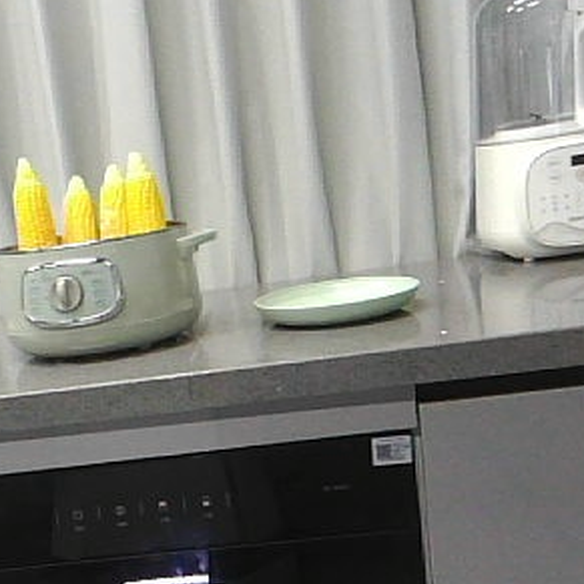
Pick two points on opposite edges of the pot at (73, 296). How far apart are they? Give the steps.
Physical size ≈ 23.3 cm
Edge pixels: (3, 307), (195, 279)
Apparent size = √((195 − 3)² + (307 − 279)²) = 194 px
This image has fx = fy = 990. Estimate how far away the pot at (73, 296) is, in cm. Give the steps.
Distance = focal length × physical size / apparent size = 990 × 23.3 / 194 = 118.9 cm
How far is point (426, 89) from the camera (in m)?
1.52
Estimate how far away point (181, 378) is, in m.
1.02
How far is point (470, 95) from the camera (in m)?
1.50
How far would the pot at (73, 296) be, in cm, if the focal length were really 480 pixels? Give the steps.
Distance = focal length × physical size / apparent size = 480 × 23.3 / 194 = 57.6 cm
